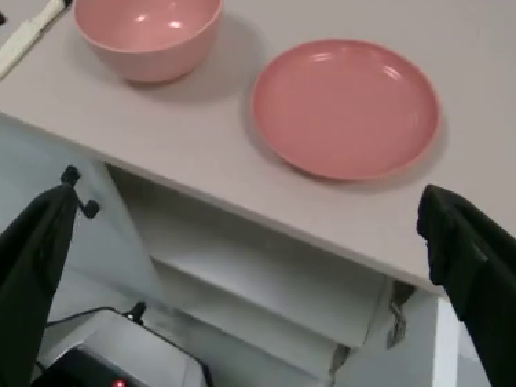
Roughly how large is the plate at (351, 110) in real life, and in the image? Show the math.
Actual size ≈ 16.6 cm
Edges: (252, 110), (439, 110)
Size in pixels = 439 − 252 = 187 px
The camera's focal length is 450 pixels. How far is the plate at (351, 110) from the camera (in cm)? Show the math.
Depth = focal length × actual size / size in pixels = 450 × 16.6 / 187 = 39.9 cm
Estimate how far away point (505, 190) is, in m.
0.364
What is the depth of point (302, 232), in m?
0.368
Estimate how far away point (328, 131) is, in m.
0.413
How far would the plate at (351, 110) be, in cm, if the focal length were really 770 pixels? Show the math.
Depth = focal length × actual size / size in pixels = 770 × 16.6 / 187 = 68.4 cm
